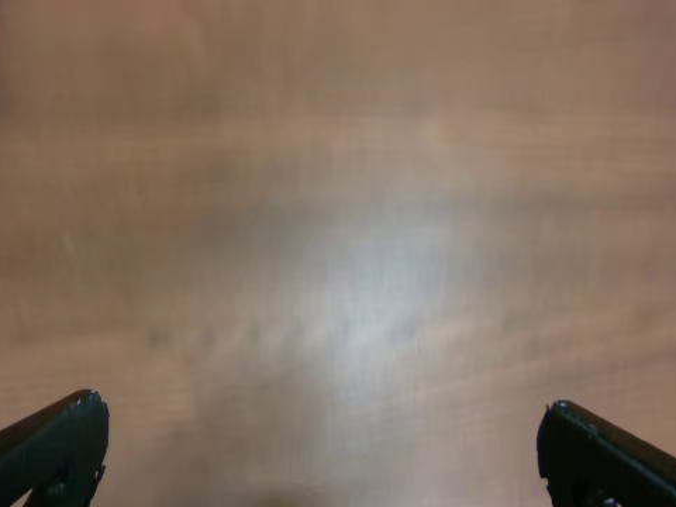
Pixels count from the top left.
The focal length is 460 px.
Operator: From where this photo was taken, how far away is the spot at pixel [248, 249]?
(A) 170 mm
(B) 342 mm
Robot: B
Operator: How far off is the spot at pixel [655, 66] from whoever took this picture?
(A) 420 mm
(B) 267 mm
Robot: A
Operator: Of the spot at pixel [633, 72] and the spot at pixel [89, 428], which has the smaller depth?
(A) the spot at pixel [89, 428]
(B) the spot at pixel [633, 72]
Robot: A
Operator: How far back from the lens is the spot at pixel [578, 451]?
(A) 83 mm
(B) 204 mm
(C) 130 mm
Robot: A
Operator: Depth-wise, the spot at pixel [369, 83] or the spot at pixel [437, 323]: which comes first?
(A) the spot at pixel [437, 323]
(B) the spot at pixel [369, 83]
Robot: A
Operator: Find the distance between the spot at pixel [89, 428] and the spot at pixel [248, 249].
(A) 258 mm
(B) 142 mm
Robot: A
